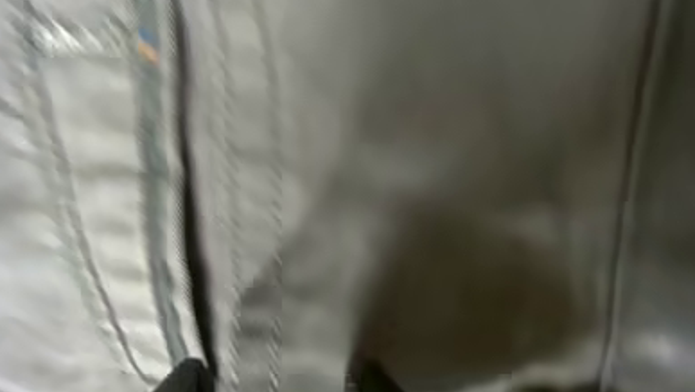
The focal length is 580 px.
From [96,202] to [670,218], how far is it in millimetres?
93

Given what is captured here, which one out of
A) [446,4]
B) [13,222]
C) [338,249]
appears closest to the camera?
[446,4]

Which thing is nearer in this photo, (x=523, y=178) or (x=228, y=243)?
(x=523, y=178)

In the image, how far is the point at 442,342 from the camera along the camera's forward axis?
95 millimetres

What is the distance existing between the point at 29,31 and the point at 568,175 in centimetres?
9.1

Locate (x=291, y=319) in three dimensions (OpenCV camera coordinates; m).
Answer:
(-0.010, 0.022, 0.103)

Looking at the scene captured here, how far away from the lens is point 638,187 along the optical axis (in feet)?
0.247

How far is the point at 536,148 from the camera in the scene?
0.254 ft

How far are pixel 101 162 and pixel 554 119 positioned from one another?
77 millimetres

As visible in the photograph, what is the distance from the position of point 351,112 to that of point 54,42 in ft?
0.182

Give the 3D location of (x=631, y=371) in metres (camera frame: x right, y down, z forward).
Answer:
(0.039, 0.024, 0.086)

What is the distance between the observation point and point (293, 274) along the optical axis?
3.89 inches

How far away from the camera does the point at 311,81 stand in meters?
0.082

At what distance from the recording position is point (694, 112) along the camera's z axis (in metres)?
0.069

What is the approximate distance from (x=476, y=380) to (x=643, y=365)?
2.3 cm

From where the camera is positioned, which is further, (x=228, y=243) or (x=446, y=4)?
(x=228, y=243)

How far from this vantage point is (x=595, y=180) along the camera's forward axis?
77 mm

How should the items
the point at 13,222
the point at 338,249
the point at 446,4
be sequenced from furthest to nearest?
the point at 13,222 → the point at 338,249 → the point at 446,4

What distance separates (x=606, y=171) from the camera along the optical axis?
0.250 ft

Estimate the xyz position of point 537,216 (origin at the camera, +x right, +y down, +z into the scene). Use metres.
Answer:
(0.025, 0.003, 0.082)

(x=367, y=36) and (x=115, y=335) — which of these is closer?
(x=367, y=36)

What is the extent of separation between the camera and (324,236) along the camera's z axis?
9.4 cm

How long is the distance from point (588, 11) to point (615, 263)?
0.033 metres
